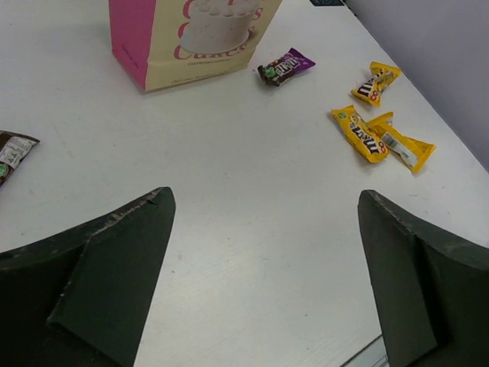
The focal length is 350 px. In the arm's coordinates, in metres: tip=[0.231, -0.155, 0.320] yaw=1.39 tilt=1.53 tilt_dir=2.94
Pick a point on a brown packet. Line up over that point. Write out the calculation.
Brown packet: at (16, 145)
Where the gripper would land: (170, 329)
Error right in the image ≈ -0.221 m
Error up in the image ≈ 0.184 m
Image right, in the arm's axes = (cos(yaw), sin(yaw)) = (cos(1.39), sin(1.39)) = (0.180, 0.984)
Image up, in the arm's axes = (-sin(yaw), cos(yaw)) = (-0.984, 0.180)
Move = error right * image right + error up * image up = -0.221 * (0.180, 0.984) + 0.184 * (-0.984, 0.180) = (-0.221, -0.184) m
New position = tip + move = (0.231, -0.155) + (-0.221, -0.184) = (0.010, -0.339) m
Length of the move = sqrt((-0.221)^2 + (-0.184)^2) = 0.288 m
Lined up before moving (within 0.02 m)? 0.288 >= 0.02, so no
